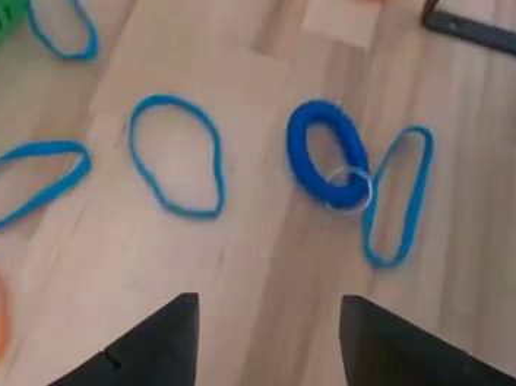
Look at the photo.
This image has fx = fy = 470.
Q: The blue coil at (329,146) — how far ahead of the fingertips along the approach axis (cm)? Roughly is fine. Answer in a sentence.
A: Only counting the approach direction, the blue coil at (329,146) is forward of the fingertip plane by 15 centimetres.
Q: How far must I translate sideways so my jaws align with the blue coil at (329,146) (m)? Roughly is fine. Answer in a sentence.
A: The arm's lateral step to align the jaws with the blue coil at (329,146) is 0.04 metres to the right.
